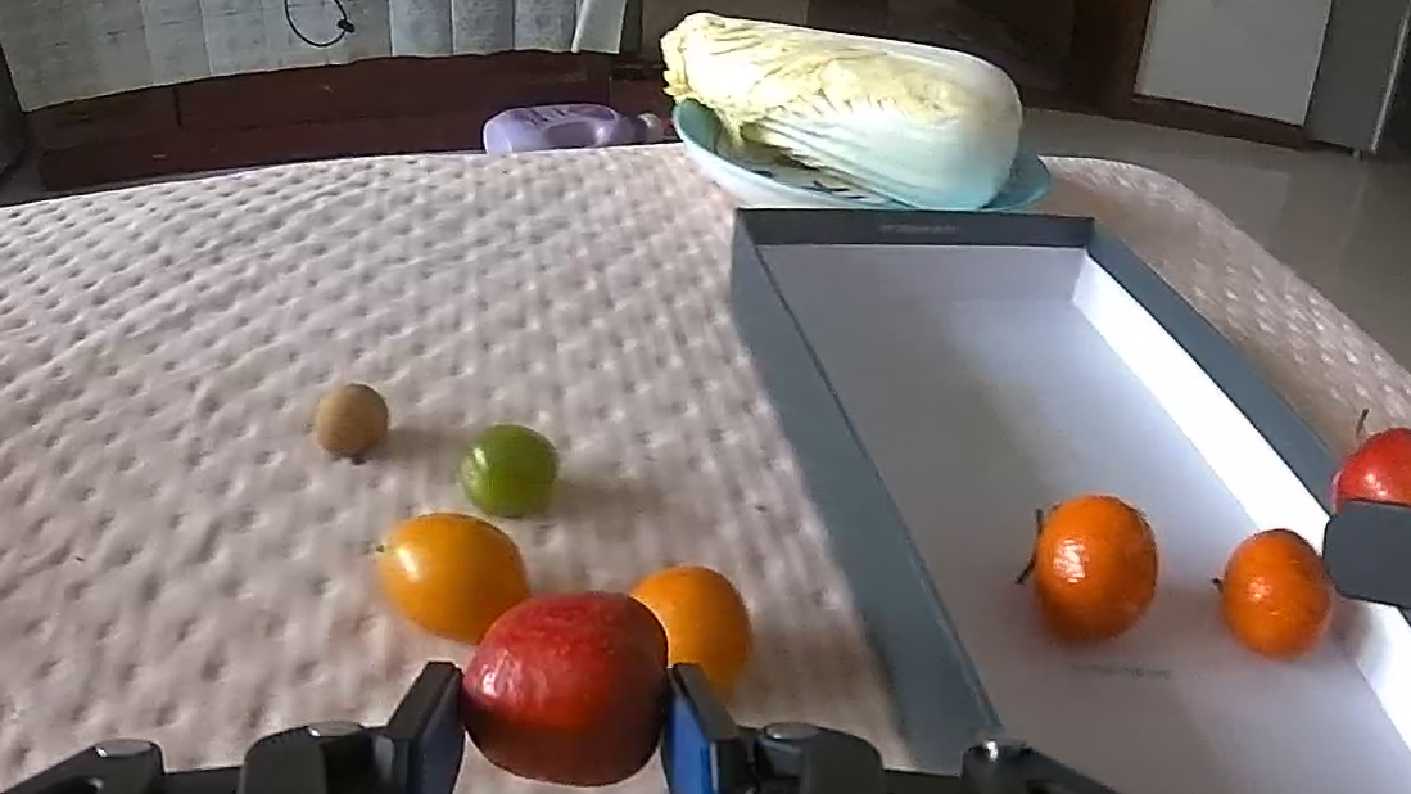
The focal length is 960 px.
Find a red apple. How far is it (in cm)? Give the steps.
Location: (569, 675)
Edge pixels: (565, 595), (565, 784)
Apparent size = 784 - 595 = 189 px
True size ~ 3.0 cm
Depth = focal length * true size / apparent size = 960 * 3.0 / 189 = 15.2 cm
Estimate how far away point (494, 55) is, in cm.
164.5
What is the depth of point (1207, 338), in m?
0.305
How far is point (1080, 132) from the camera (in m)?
2.168
